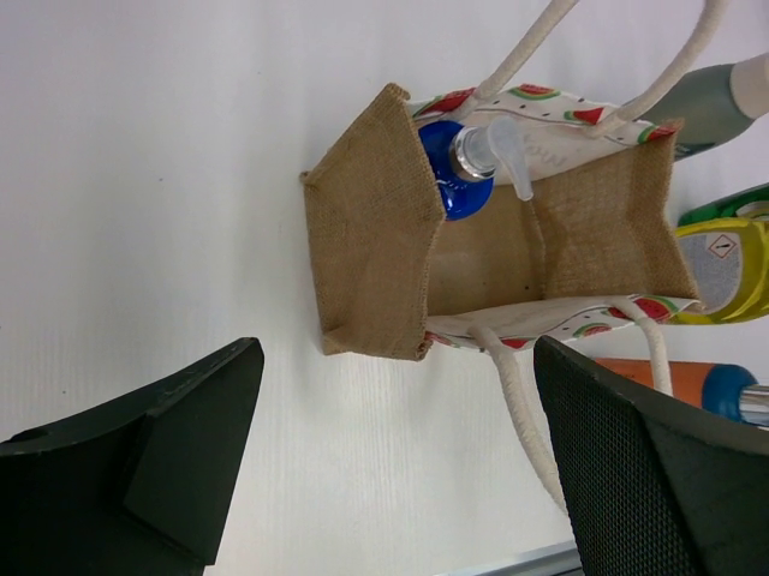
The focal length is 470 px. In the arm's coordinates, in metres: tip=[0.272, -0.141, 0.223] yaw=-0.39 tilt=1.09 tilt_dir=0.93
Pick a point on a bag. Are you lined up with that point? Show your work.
Bag: pixel (373, 239)
Where the gripper would land if lowered straight down: (273, 357)
Error right in the picture ≈ 0.044 m
Error up in the picture ≈ 0.073 m
Picture right, in the arm's axes = (cos(yaw), sin(yaw)) = (cos(-0.39), sin(-0.39)) = (0.925, -0.380)
Picture up, in the arm's axes = (-sin(yaw), cos(yaw)) = (0.380, 0.925)
Move = error right * picture right + error up * picture up = 0.044 * (0.925, -0.380) + 0.073 * (0.380, 0.925) = (0.068, 0.051) m
New position = tip + move = (0.272, -0.141) + (0.068, 0.051) = (0.340, -0.090) m
Length of the move = sqrt(0.068^2 + 0.051^2) = 0.085 m
Lined up (within 0.02 m)? 0.085 >= 0.02, so no
